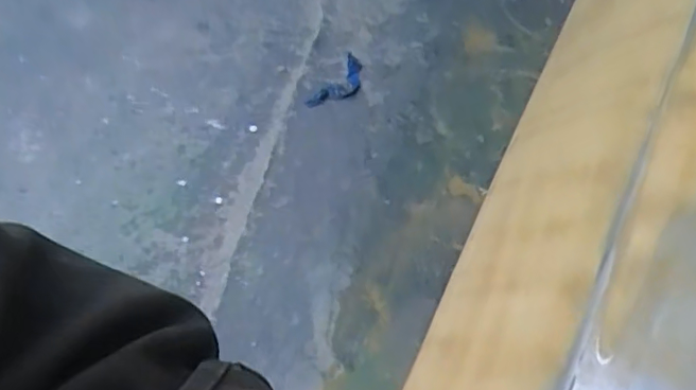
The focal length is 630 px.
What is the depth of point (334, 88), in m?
1.460
